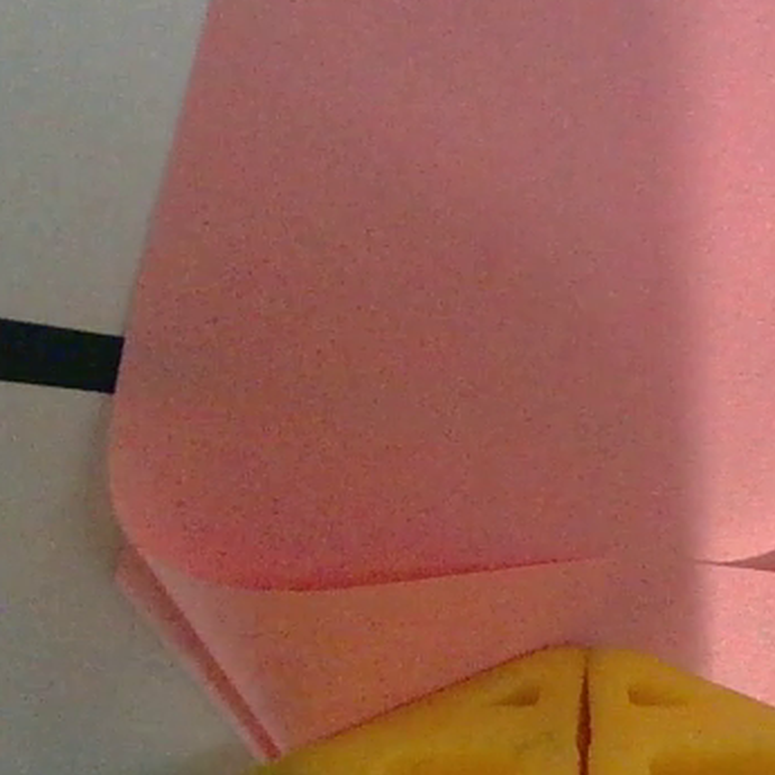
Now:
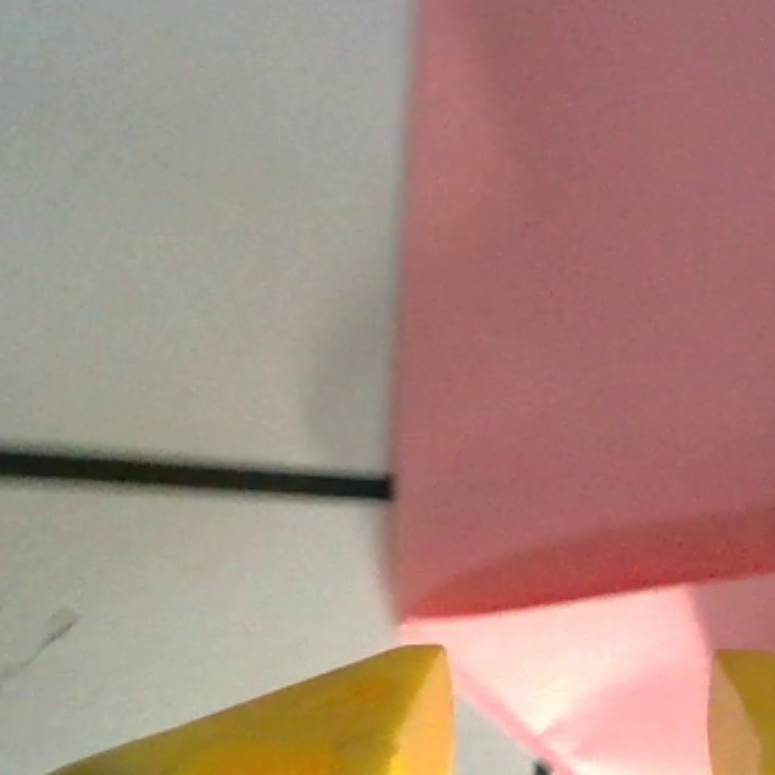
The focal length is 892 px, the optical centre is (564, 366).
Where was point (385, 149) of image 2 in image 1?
out of view
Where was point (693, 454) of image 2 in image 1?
[687, 353]
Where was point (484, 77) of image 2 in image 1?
out of view
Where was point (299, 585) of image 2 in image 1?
out of view
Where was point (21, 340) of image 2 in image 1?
out of view
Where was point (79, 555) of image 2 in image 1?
out of view
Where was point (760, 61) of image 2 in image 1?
out of view
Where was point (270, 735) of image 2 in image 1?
on the gripper
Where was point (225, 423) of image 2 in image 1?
out of view
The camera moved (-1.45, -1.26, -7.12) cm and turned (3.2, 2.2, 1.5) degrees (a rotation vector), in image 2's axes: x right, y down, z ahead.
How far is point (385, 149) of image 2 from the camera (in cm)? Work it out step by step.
Match in image 1: out of view, so can't triangulate
Depth ≈ 11.6 cm
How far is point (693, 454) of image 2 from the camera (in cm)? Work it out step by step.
Match in image 1: (687, 353)
Lens distortion: small
With the camera's turn undone = (687, 353) rotated by (-3.2, -2.2, -1.5) degrees = (653, 400)
Shift in y = 400 - 454 = -54 px
Pixels from centre = 400 - 366 = 34 px
Depth = (focal length · move down - pixels from centre · move ahead) / shift = (892 · (-1.26) - 34 · (-7.12)) / (-54) = (-1123.92 - (-242.08)) / (-54) = -881.84 / (-54) = 16.3 cm
